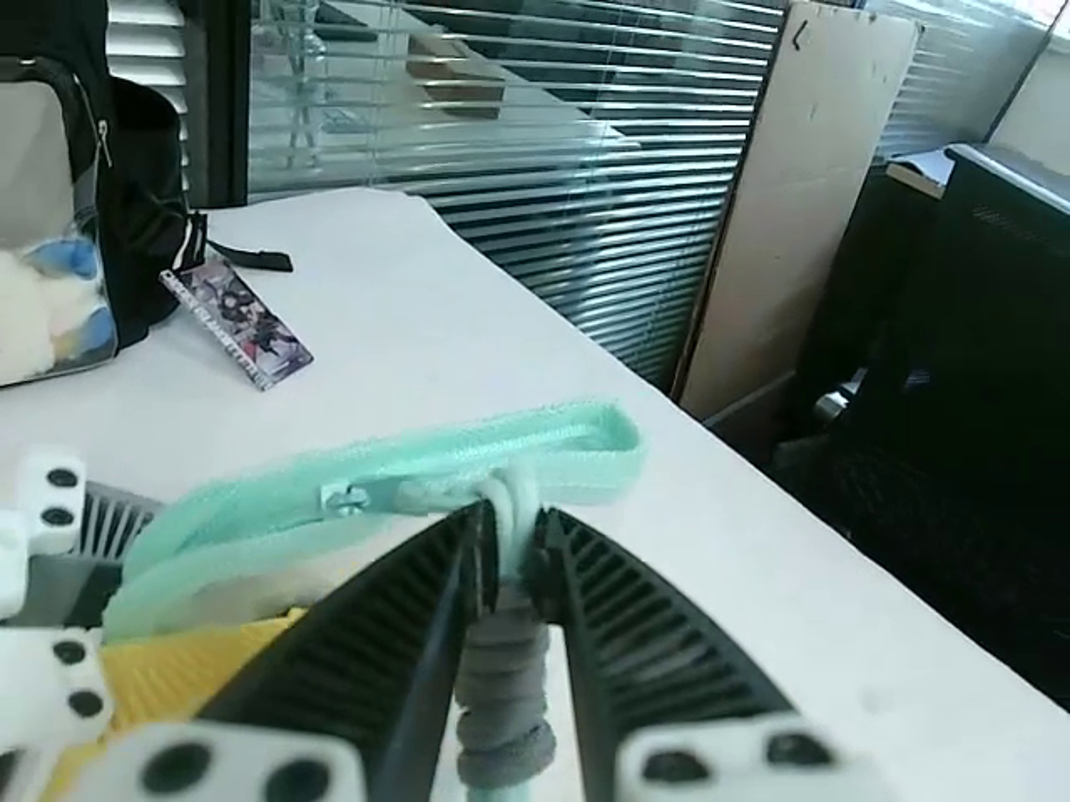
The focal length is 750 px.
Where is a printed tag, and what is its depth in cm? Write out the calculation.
Pixel: (243, 319)
Edges: (193, 270), (289, 374)
Size in pixels = √((289 − 193)² + (374 − 270)²) = 142 px
True size ≈ 9.1 cm
Distance from the camera = focal length × true size / size in pixels = 750 × 9.1 / 142 = 48.1 cm
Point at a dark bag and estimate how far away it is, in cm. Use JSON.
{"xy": [67, 201], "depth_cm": 39.5}
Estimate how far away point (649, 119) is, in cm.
97.2
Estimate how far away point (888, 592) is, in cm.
48.4
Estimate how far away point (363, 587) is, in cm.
10.6
